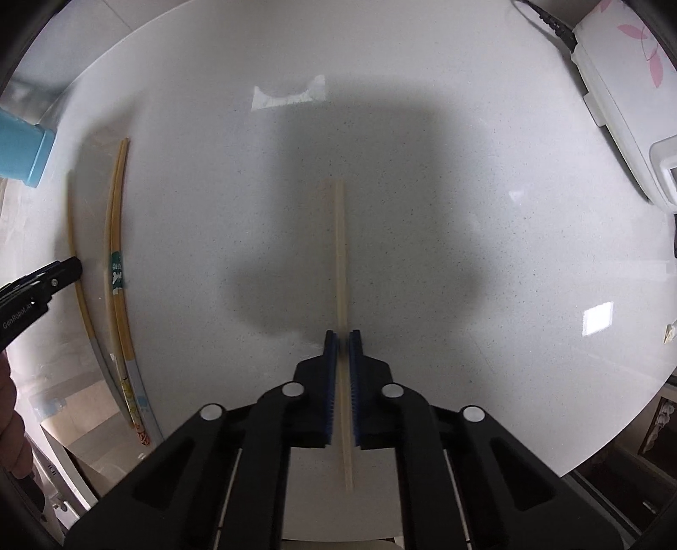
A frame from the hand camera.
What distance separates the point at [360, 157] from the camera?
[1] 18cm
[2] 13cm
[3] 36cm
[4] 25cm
2
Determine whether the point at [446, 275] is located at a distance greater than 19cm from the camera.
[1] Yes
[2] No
2
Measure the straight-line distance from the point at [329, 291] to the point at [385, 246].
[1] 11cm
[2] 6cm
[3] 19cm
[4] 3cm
4
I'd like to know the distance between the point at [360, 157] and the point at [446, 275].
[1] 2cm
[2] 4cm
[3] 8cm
3
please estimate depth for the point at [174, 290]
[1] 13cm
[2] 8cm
1
